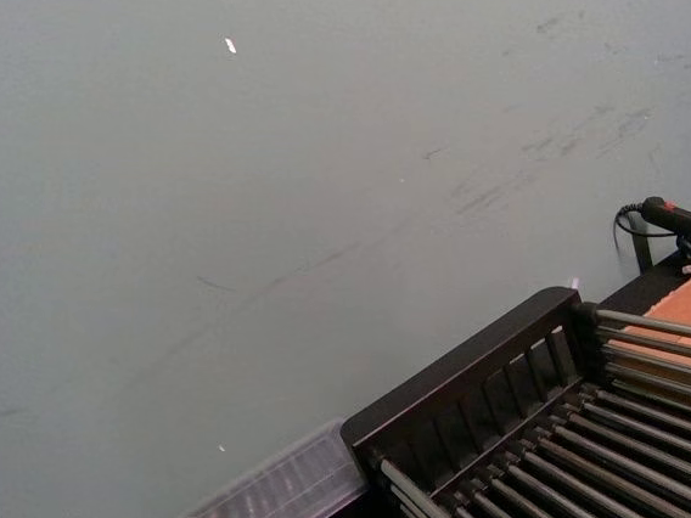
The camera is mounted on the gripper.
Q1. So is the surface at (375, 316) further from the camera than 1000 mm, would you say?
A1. No

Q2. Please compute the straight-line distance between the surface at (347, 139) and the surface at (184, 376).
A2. 242 mm

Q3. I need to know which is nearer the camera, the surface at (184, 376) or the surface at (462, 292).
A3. The surface at (184, 376)

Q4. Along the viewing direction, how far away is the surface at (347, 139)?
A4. 398 mm

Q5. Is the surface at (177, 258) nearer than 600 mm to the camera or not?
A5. Yes

